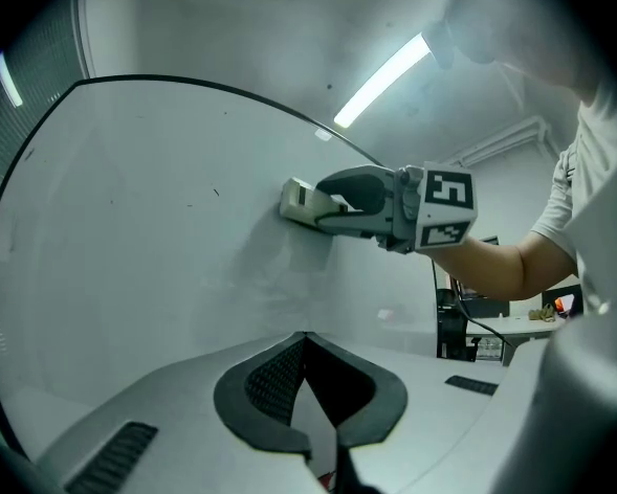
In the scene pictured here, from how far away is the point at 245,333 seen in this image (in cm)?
15.6

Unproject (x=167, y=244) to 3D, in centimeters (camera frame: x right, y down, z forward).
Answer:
(-14.9, -0.4, 13.3)

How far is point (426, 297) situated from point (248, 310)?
59.2cm

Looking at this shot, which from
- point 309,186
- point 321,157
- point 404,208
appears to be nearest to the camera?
point 404,208

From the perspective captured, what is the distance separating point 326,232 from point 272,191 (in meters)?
0.11

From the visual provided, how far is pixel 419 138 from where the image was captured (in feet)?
6.26

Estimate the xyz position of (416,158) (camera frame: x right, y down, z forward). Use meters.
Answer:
(1.822, -1.508, 2.204)

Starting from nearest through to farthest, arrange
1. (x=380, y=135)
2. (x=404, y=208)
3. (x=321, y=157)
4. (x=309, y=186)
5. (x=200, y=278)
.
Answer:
(x=200, y=278)
(x=404, y=208)
(x=309, y=186)
(x=321, y=157)
(x=380, y=135)

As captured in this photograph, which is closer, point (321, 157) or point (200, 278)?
point (200, 278)

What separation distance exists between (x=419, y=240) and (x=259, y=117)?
1.109 ft

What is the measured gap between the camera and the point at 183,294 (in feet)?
0.43

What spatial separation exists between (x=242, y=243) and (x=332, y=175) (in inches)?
6.29

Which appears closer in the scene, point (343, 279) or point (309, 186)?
point (309, 186)

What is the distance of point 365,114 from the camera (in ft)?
5.92

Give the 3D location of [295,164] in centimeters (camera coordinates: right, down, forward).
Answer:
(-2.2, -14.7, 26.5)

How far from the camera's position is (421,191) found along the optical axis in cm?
15.0

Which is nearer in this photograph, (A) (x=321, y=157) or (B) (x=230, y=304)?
(B) (x=230, y=304)

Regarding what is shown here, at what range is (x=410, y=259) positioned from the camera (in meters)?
0.44

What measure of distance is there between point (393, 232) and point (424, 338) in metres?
0.50

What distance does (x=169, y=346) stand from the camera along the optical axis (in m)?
0.11

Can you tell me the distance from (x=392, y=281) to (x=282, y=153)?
0.36 meters

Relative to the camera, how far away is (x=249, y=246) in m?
0.19

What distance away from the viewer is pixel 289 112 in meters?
0.30
